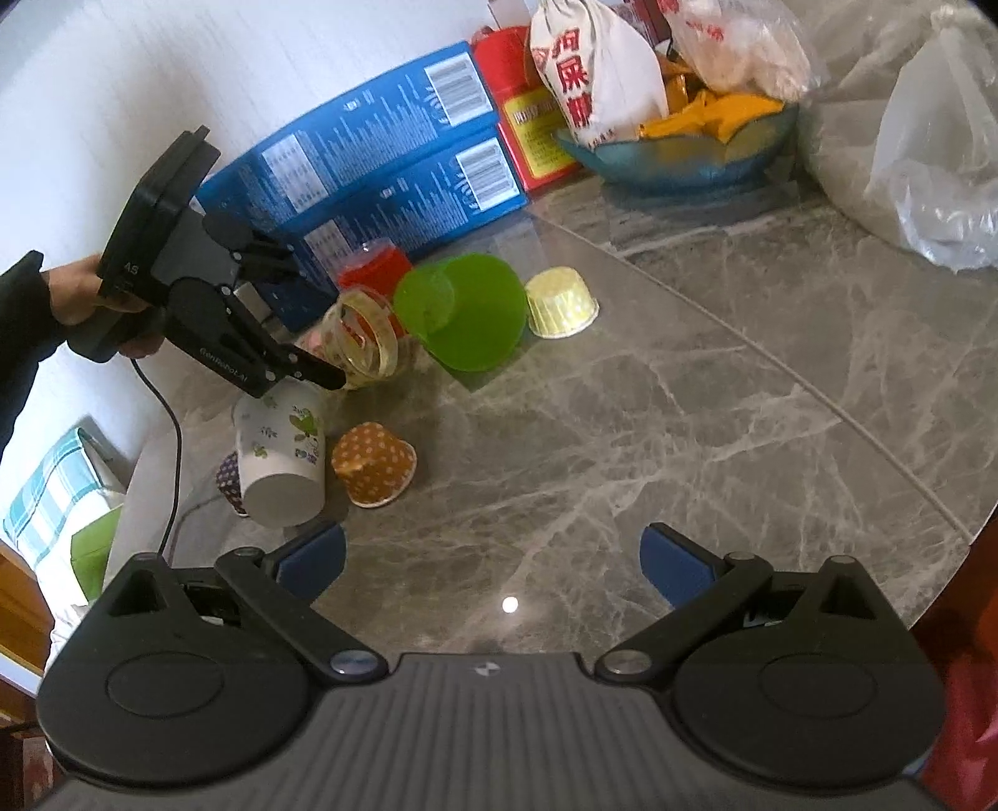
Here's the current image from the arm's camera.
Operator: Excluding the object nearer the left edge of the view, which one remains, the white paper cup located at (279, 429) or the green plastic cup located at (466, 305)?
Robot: the green plastic cup
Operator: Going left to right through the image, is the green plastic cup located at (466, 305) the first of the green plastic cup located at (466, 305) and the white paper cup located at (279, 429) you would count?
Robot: no
